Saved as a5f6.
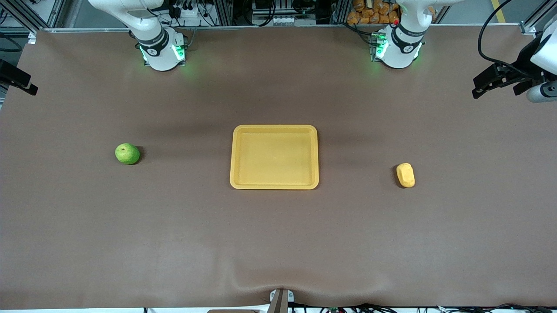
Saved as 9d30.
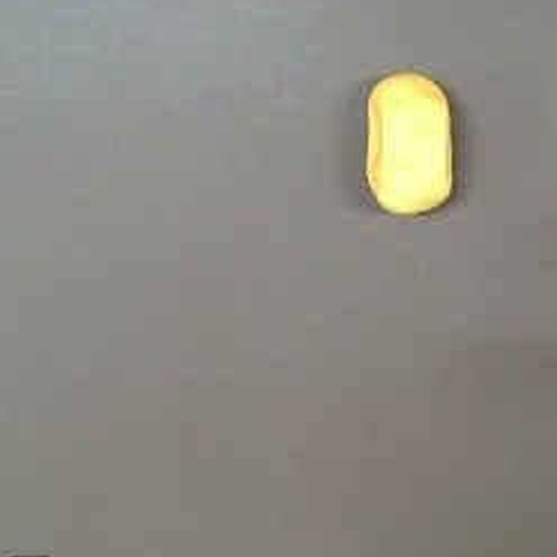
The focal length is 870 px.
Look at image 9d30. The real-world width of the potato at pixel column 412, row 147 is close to 2.3 in.
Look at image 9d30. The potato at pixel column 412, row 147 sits 22.3 in from the camera.
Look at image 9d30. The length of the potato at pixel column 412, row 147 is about 3.7 in.
